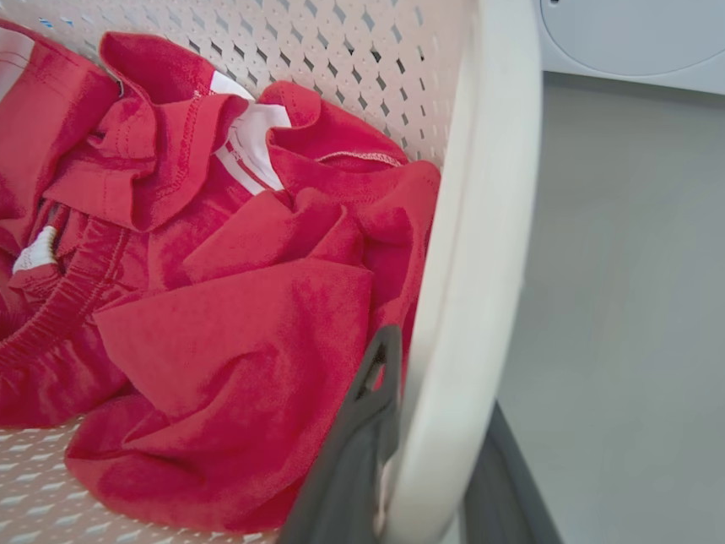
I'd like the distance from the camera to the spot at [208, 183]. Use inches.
8.0 in
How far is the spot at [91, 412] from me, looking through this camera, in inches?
8.0 in
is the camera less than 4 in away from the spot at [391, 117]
Nope
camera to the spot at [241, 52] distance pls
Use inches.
7.5 in
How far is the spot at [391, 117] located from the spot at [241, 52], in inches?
2.7 in
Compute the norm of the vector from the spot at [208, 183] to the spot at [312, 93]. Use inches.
2.5 in
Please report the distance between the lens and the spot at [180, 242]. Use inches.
7.8 in
